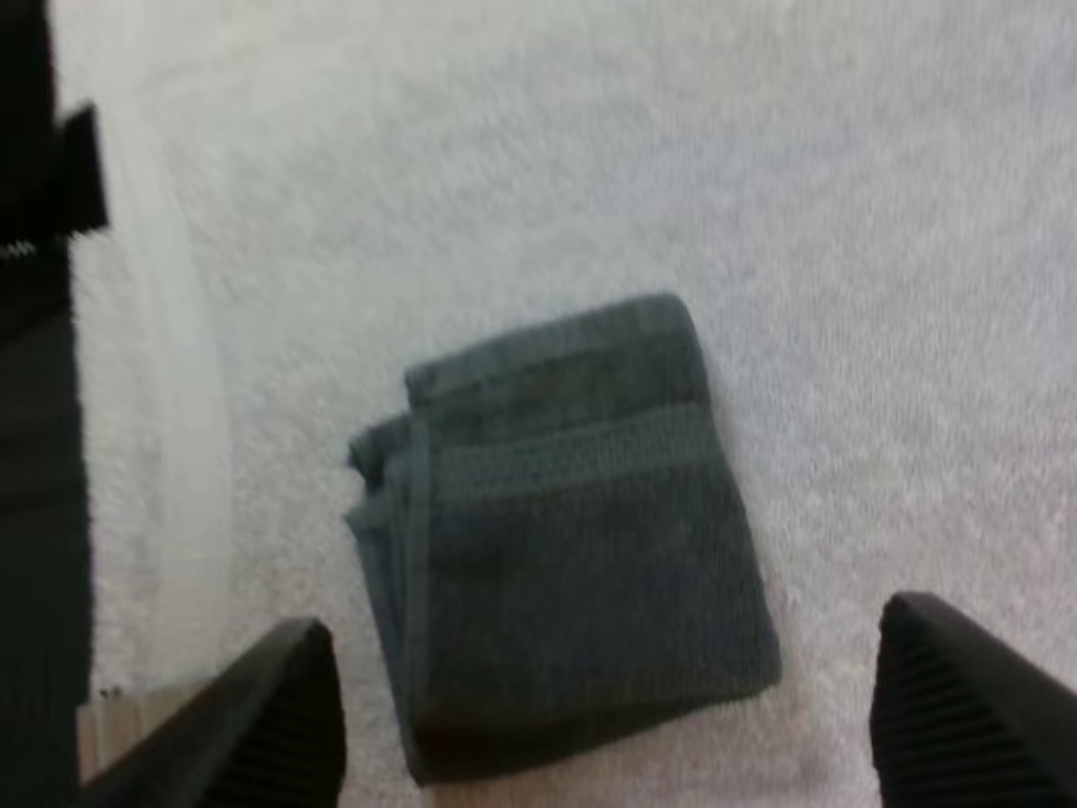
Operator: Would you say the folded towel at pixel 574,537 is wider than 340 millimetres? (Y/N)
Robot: N
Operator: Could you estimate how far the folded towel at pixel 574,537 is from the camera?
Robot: 0.393 metres
